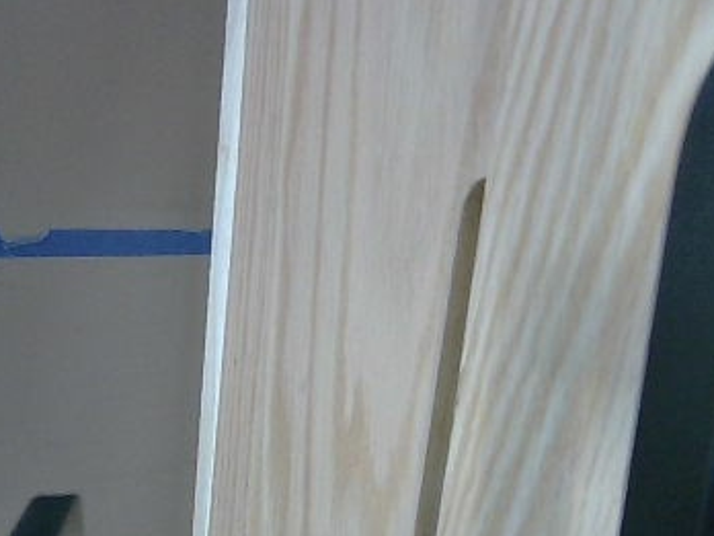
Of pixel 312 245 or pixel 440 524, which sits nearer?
pixel 440 524

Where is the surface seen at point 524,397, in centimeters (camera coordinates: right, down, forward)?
(3.5, 2.7, 20.4)

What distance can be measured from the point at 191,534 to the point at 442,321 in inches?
7.61

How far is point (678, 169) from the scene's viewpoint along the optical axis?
0.445 feet

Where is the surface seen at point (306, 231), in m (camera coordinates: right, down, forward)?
(-0.015, -0.011, 0.287)

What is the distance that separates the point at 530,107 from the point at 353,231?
0.241 feet

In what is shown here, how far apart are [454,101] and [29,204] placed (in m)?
0.161

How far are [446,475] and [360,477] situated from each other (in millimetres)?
40

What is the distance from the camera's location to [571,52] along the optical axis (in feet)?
0.626

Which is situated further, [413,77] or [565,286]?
[413,77]

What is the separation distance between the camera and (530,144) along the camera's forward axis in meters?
0.200

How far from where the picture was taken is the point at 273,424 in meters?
0.309

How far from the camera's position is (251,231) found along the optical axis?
32.1cm

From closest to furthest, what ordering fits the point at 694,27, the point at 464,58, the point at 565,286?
1. the point at 694,27
2. the point at 565,286
3. the point at 464,58

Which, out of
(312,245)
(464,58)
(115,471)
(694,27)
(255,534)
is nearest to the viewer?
(694,27)

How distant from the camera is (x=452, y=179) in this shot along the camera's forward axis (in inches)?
8.68

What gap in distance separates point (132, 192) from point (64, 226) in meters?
0.026

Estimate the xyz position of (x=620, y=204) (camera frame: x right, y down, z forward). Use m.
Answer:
(0.049, -0.012, 0.183)

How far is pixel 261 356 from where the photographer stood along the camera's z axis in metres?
0.316

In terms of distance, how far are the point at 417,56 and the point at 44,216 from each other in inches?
5.92

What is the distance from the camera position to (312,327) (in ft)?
0.930

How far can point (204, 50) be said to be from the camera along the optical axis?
13.05 inches

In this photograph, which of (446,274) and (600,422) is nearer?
(600,422)
